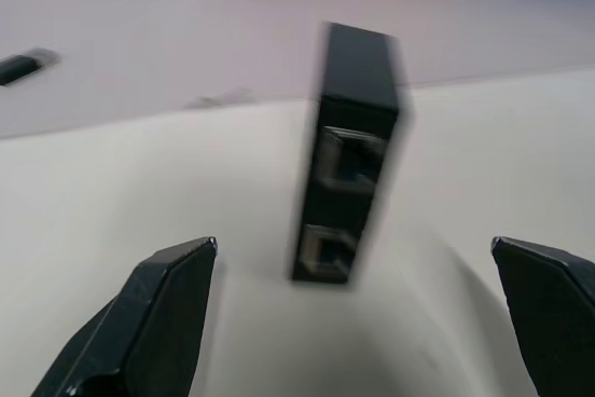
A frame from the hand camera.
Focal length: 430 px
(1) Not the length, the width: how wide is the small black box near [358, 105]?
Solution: That'd be about 1.4 cm.
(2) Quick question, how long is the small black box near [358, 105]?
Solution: Around 6.4 cm, longest side.
